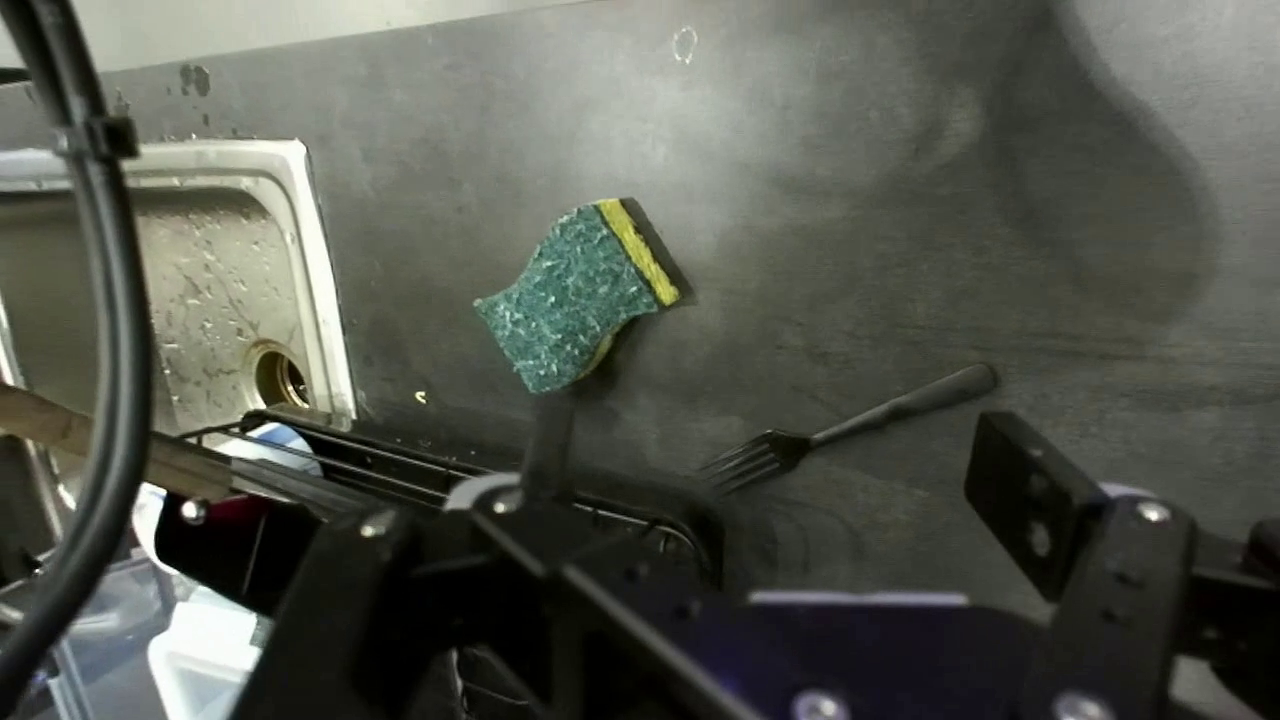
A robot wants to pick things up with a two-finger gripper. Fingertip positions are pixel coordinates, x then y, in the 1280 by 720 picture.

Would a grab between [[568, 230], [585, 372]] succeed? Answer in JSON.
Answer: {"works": false, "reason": "too_narrow"}

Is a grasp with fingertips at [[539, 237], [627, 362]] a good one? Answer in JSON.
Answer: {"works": true}

